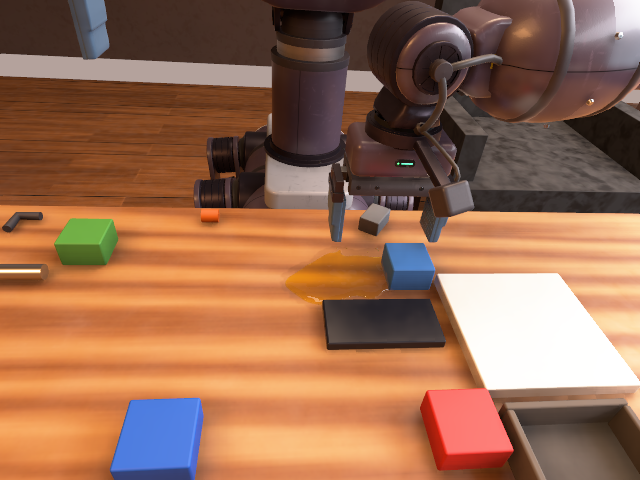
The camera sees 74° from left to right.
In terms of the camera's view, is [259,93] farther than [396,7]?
Yes

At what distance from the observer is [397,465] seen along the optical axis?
1.011 feet

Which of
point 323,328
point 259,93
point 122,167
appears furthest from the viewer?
point 259,93

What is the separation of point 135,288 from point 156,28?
134.63 inches

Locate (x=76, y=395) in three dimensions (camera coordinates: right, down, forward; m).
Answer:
(-0.190, 0.121, 0.333)

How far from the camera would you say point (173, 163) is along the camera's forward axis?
211.6cm

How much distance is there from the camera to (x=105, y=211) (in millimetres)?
525

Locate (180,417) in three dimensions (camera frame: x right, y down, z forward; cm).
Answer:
(-9.8, 12.4, 29.8)

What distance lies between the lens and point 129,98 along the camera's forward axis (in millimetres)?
2734

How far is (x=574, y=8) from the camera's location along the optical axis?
1.040 ft

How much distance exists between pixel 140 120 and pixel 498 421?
260.5 centimetres

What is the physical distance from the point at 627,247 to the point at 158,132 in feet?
7.625

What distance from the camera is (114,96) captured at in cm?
274.2

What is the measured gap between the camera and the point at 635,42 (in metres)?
0.331

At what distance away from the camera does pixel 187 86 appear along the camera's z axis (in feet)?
9.769

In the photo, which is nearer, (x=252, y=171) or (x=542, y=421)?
(x=542, y=421)

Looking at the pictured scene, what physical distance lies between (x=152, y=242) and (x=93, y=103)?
2.603 metres

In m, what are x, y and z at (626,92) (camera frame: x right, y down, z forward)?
(0.259, -0.125, 0.360)

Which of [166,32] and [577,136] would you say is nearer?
[577,136]

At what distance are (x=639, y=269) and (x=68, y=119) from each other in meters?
2.736

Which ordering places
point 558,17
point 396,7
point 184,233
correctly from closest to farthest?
point 558,17, point 396,7, point 184,233

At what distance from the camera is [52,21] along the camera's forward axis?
10.326ft

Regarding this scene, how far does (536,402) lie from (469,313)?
0.346ft
